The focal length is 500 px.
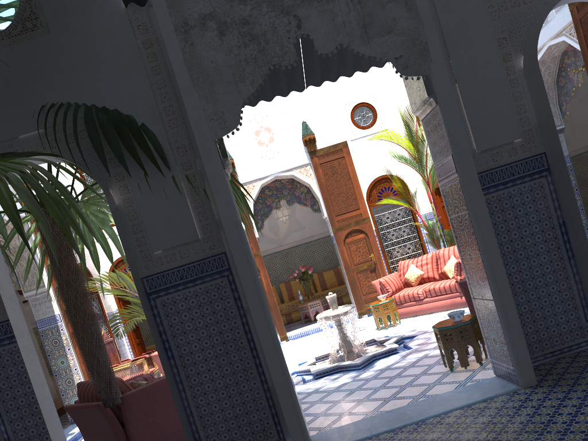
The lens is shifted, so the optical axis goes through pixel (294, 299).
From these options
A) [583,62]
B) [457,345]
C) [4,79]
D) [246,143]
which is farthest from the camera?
[246,143]

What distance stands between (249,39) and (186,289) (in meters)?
1.27

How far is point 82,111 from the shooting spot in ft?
8.61

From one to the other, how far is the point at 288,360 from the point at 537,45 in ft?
13.5

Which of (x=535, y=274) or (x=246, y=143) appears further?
(x=246, y=143)

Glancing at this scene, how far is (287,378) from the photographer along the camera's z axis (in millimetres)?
2449

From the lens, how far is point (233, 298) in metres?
2.71

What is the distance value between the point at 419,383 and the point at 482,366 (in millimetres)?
430

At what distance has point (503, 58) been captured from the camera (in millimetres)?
2705

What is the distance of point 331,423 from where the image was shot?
3.19 m

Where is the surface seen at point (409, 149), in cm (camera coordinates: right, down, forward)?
(156, -204, 684)

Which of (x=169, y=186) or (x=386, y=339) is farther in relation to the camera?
(x=386, y=339)

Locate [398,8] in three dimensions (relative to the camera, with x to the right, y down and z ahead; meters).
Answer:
(0.50, -1.38, 2.39)

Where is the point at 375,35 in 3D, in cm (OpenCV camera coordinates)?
(39, -126, 239)

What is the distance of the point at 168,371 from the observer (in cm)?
265

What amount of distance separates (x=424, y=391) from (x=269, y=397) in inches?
42.5

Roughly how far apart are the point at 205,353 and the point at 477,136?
1.88 metres

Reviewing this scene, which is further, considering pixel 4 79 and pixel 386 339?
pixel 386 339

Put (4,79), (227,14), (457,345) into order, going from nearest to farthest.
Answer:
1. (227,14)
2. (4,79)
3. (457,345)

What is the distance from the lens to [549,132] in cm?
265

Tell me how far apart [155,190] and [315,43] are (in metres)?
1.08

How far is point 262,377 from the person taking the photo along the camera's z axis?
2.74 meters

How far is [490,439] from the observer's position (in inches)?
81.3
